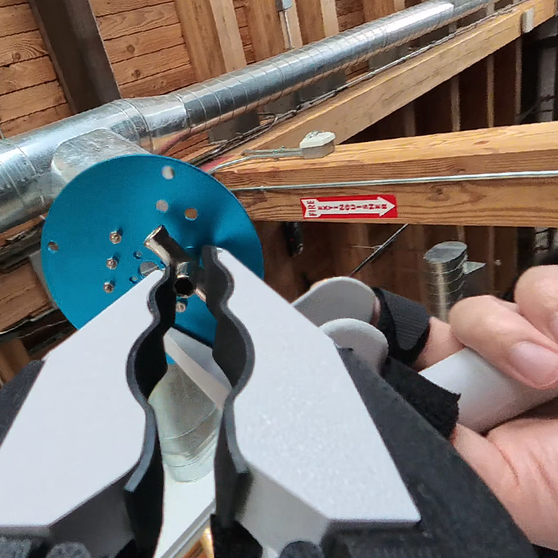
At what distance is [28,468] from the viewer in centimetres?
6.4

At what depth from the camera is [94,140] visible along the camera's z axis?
6.328 ft

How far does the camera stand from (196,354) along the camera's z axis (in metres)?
0.160

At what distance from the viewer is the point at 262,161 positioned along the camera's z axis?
2.391 metres

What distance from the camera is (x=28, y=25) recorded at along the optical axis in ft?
7.648

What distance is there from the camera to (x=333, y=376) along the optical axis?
92 mm

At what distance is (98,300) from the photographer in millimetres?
162

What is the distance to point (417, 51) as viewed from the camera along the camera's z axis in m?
5.164

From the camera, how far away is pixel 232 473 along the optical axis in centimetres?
7.0
